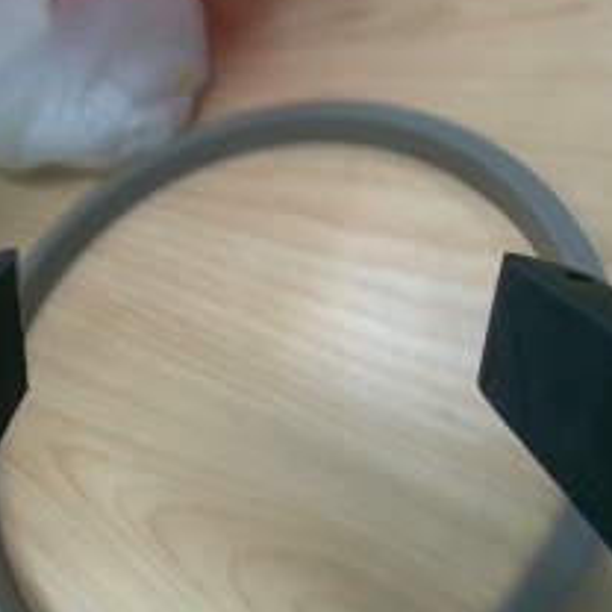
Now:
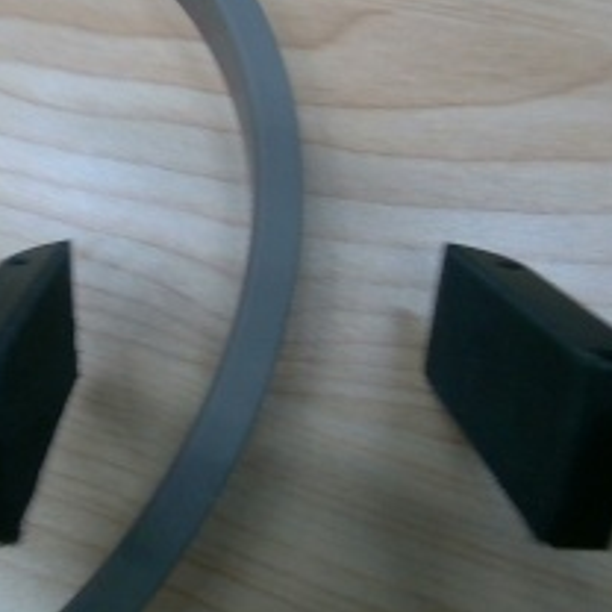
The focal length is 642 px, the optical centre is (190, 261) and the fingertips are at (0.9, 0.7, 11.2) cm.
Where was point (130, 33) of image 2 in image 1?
[479, 250]
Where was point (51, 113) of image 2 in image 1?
[419, 308]
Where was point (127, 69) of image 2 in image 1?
[477, 277]
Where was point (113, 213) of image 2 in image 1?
[468, 385]
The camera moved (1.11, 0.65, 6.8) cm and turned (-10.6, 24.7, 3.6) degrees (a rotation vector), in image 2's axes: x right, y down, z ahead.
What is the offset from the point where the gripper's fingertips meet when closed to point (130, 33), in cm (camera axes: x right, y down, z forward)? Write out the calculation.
Same point in image 1: (479, 250)
Lens distortion: small
With the camera's turn undone = (479, 250) rotated by (10.6, -24.7, -3.6) degrees = (182, 125)
Parallax in y = 125 - 33 = 92 px
Pixels from centre = 125 - 261 = -136 px
Depth = (focal length × move down - pixels from centre × move ahead) / parallax = (642 × 0.65 - (-136) × 6.8) / 92 = (417.3 - (-924.8)) / 92 = 1342.1 / 92 = 14.6 cm
Right of the camera = (x - centre x) × depth / focal length = (130 - 190) × 14.6 / 642 = -1.4 cm
Down from the camera = (y - centre y) × depth / focal length = (33 - 261) × 14.6 / 642 = -5.2 cm
From the fingertips = (right, down, depth) - fingertips = (-1.4, -5.2, 14.6) - (0.9, 0.7, 11.2) = (-2.3, -5.9, 3.4) cm
Between the fingers? no
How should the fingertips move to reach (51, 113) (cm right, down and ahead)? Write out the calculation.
Same point in image 1: (419, 308)
Lens distortion: small
With the camera's turn undone = (419, 308) rotated by (10.6, -24.7, -3.6) degrees = (132, 183)
Parallax in x = 132 - 51 = 81 px
Pixels from centre = 132 - 190 = -58 px
Depth = (focal length × move right - pixels from centre × move ahead) / parallax = (642 × 1.11 - (-58) × 6.8) / 81 = (712.62 - (-394.4)) / 81 = 1107.02 / 81 = 13.7 cm
Right of the camera = (x - centre x) × depth / focal length = (51 - 190) × 13.7 / 642 = -3.0 cm
Down from the camera = (y - centre y) × depth / focal length = (113 - 261) × 13.7 / 642 = -3.2 cm
From the fingertips = (right, down, depth) - fingertips = (-3.0, -3.2, 13.7) - (0.9, 0.7, 11.2) = (-3.9, -3.9, 2.5) cm
Between the fingers? no
